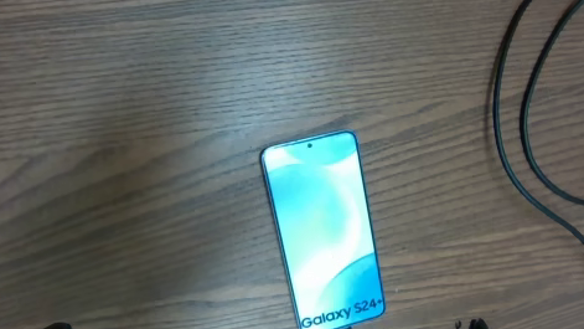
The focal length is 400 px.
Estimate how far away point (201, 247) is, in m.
0.309
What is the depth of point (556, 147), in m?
0.351
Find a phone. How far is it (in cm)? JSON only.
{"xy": [311, 165], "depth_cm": 30.6}
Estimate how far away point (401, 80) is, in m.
0.316
